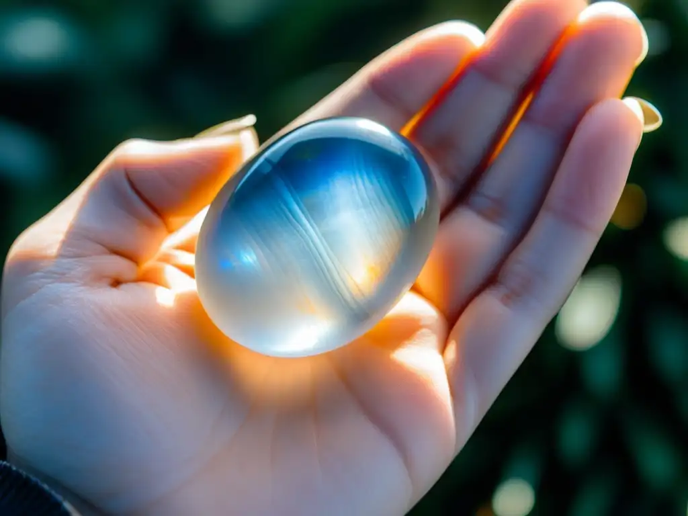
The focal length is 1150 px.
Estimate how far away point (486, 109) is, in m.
0.285
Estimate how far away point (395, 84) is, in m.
0.285
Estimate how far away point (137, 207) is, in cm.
26.6
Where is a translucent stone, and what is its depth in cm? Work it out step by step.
Pixel: (316, 237)
Edge pixels: (221, 328), (412, 146)
Apparent span = √((412 - 221)² + (328 - 146)²) = 264 px
Real span ≈ 5.6 cm
Depth = focal length × real span / apparent span = 1150 × 5.6 / 264 = 24.4 cm
